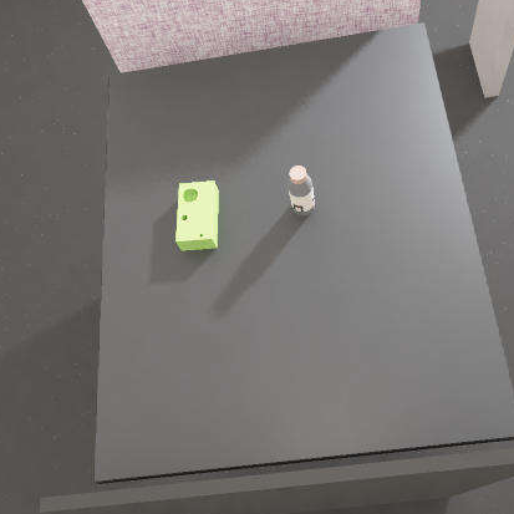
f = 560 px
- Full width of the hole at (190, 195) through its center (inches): 1.2 inches
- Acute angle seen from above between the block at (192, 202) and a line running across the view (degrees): 90 deg
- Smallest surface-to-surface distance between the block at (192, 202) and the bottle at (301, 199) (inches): 5.8 inches
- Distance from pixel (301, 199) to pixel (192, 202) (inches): 8.5 inches
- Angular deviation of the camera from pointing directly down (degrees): 29 deg
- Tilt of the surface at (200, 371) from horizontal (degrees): 0 deg
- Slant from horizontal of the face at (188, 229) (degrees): 0 deg
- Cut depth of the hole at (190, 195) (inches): 0.7 inches
